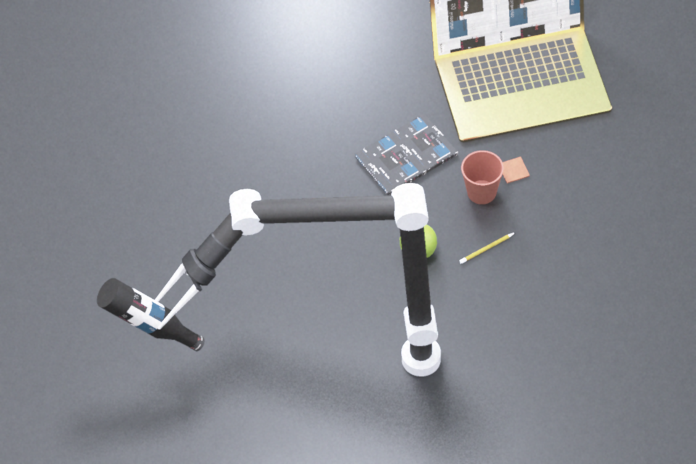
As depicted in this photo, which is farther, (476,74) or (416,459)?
(476,74)

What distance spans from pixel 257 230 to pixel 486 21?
0.917 meters

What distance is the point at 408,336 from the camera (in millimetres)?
4718

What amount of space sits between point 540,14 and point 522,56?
97 mm

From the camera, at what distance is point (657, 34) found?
528.1 cm

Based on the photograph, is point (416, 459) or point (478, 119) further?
point (478, 119)

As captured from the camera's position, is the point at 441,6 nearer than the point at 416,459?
No

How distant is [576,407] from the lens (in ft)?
15.708

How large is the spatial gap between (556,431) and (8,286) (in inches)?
44.97

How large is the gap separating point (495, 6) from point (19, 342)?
3.997 ft

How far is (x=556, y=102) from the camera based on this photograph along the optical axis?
517.5cm

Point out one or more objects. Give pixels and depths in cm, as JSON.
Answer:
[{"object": "laptop", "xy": [515, 64], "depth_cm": 523.1}, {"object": "bottle", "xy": [145, 314], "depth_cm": 456.3}]

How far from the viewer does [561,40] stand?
526.4 cm

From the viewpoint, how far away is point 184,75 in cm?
525.8

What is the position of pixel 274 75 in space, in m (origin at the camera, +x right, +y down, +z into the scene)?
(-0.156, -0.334, 5.252)

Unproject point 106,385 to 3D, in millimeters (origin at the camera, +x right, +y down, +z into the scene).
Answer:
(-474, 301, 4846)

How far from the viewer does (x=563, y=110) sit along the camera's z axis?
5.163m

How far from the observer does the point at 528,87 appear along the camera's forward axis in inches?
204.63
